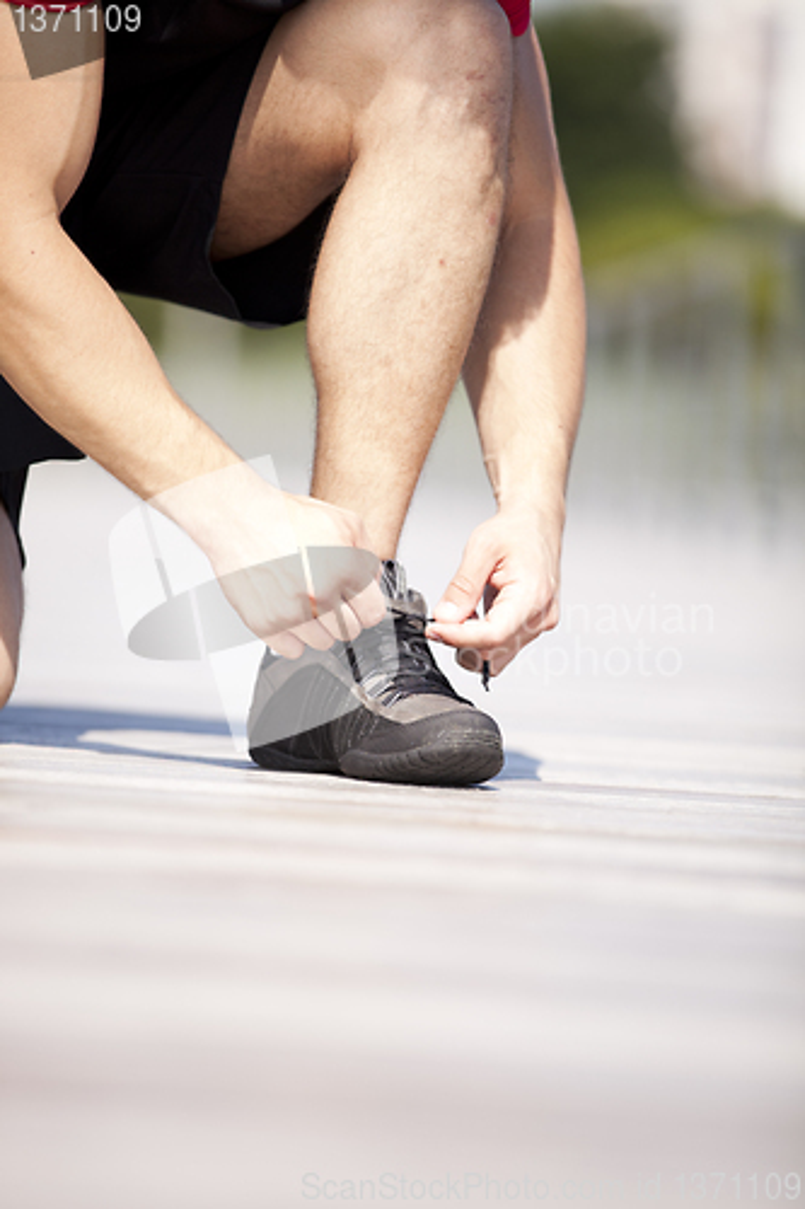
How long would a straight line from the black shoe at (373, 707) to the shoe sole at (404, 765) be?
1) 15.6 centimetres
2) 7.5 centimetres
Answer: 2)
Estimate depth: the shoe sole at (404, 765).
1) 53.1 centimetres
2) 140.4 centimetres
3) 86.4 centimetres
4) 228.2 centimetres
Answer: 4)
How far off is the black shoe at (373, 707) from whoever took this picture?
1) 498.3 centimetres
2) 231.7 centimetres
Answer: 2)
